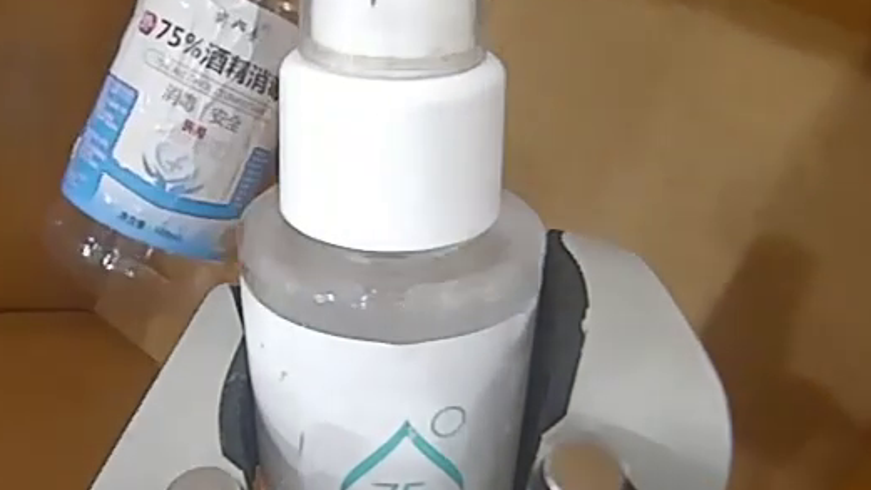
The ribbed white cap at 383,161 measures 28 millimeters across.
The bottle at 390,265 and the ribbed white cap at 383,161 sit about 13 millimeters from each other.
